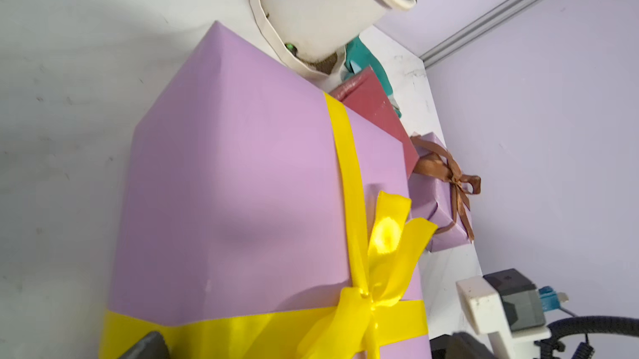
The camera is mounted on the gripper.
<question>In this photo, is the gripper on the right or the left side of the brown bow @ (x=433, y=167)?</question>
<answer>left</answer>
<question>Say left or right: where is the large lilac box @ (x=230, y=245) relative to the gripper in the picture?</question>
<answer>left</answer>
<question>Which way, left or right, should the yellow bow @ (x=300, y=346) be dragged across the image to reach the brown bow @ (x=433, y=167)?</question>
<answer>right</answer>
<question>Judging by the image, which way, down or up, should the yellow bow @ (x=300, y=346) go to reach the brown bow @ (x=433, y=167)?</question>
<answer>up</answer>
